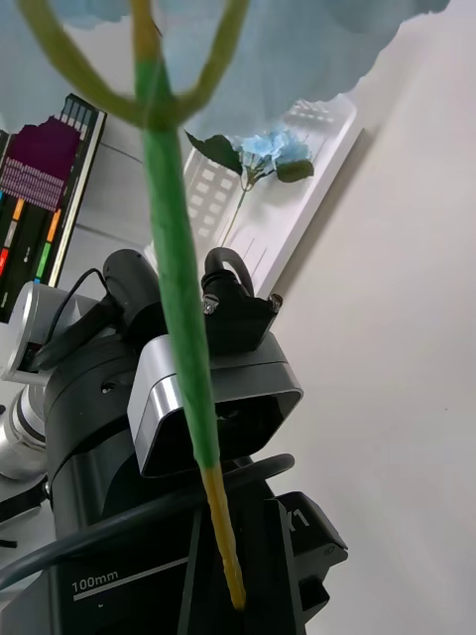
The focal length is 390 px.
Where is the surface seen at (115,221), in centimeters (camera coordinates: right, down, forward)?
(-66.4, -55.0, 220.0)

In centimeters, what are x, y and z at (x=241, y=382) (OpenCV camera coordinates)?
(0.2, 1.7, 10.3)

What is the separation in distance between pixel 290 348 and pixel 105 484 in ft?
1.37

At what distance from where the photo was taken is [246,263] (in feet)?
2.17

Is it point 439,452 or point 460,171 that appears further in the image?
point 460,171

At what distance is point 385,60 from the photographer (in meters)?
0.52

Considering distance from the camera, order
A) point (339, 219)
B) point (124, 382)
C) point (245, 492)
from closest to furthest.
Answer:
point (245, 492) < point (124, 382) < point (339, 219)

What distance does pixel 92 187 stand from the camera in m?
2.07

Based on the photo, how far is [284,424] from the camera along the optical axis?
0.52 meters

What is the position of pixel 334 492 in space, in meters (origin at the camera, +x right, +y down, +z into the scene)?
(0.113, 0.194, 0.433)

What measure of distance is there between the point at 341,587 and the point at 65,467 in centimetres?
37.6

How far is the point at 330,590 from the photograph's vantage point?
0.41 meters

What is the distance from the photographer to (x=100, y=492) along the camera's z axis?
140 mm

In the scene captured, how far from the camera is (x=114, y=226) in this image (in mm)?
2206

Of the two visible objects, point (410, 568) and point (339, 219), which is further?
point (339, 219)

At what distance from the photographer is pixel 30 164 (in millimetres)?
1750

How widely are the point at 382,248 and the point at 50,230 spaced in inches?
67.00

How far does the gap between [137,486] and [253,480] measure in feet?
0.14

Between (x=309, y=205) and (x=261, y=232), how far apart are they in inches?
5.38

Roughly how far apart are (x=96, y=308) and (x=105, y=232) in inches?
82.95

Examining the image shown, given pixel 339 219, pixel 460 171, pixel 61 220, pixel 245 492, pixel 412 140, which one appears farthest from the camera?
pixel 61 220

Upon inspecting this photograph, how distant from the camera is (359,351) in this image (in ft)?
1.47

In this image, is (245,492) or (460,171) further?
(460,171)
